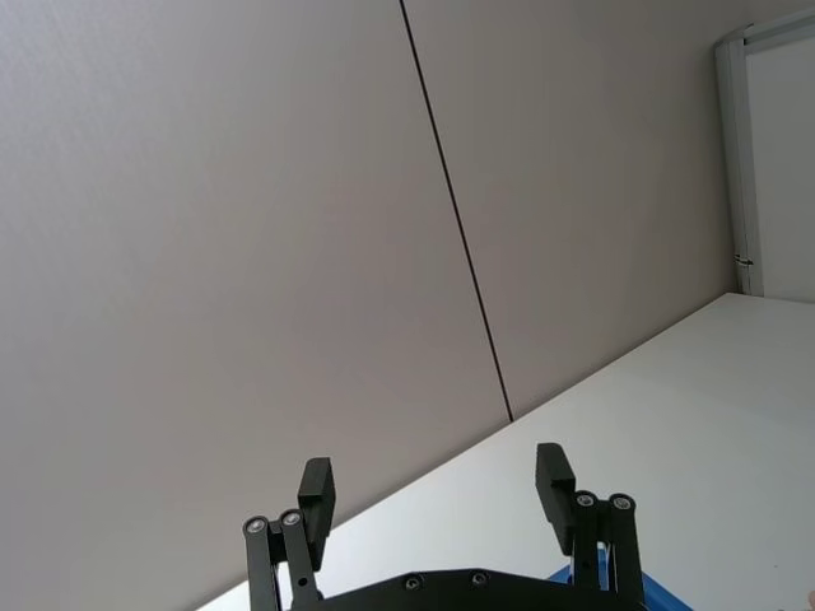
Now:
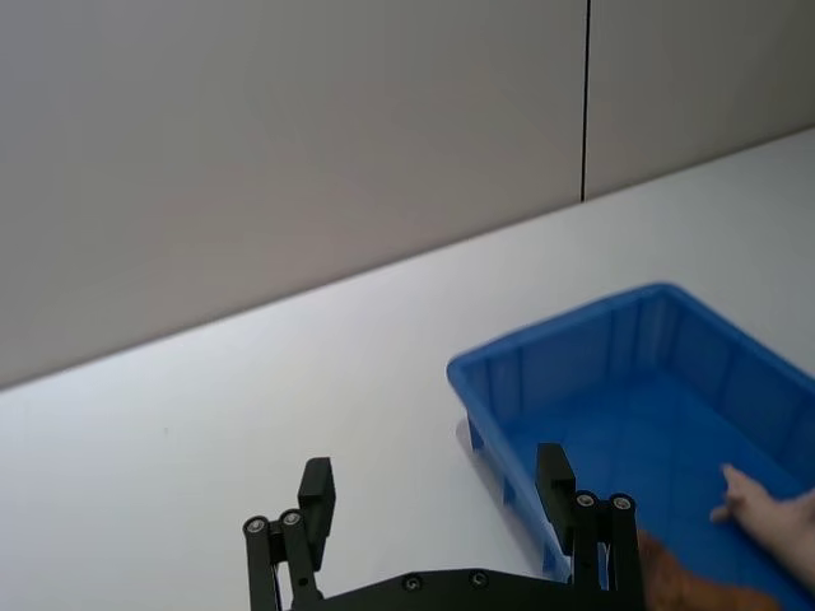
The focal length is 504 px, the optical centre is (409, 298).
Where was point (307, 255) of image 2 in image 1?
[226, 551]
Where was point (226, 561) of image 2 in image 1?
out of view
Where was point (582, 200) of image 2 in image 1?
[511, 420]
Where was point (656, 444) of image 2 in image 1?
out of view
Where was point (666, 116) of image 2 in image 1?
[566, 326]
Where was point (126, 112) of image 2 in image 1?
[2, 454]
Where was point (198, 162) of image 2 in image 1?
[89, 483]
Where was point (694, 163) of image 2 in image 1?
[607, 359]
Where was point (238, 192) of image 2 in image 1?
[139, 504]
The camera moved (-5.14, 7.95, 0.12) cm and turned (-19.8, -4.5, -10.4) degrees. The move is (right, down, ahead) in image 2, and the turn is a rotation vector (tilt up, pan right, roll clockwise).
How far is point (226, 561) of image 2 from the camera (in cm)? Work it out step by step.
Same point in image 1: out of view, so can't triangulate
Depth by eye ≈ 30.9 cm
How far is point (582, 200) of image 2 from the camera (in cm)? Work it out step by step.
Same point in image 1: (511, 420)
Lens distortion: small
Corrected for the turn = (511, 420) rotated by (19.8, 4.5, 10.4) degrees = (542, 265)
Parallax in y = 265 - 200 = 65 px
Pixels from centre = 265 - 298 = -33 px
Depth = (focal length * move down - pixels from centre * move ahead) / parallax = (504 * 7.95 - (-33) * 0.12) / 65 = (4006.8 - (-3.96)) / 65 = 4010.76 / 65 = 61.7 cm
